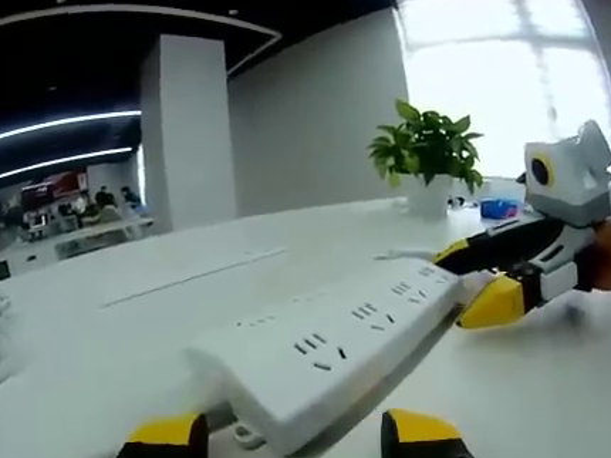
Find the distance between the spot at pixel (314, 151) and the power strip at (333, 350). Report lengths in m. 3.02 m
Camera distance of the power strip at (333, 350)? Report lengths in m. 0.13 m
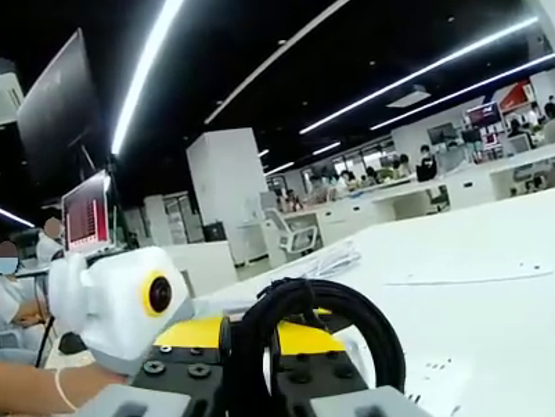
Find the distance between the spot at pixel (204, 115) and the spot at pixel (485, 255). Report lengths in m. 4.67 m
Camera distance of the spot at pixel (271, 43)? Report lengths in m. 3.09 m
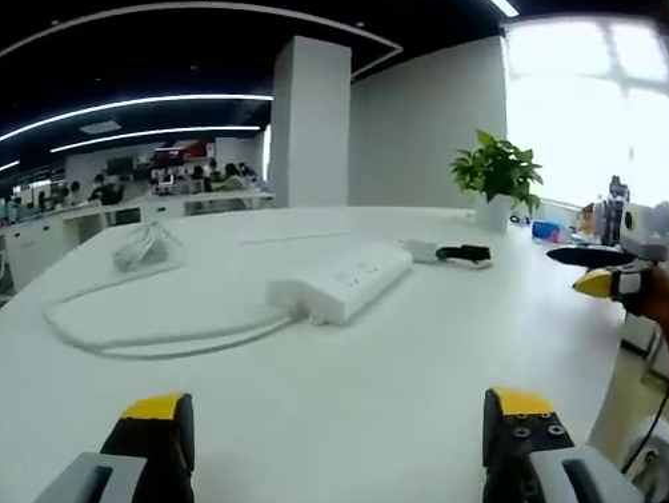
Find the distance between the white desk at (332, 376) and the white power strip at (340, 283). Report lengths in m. 0.12 m
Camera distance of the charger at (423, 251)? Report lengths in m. 0.43 m
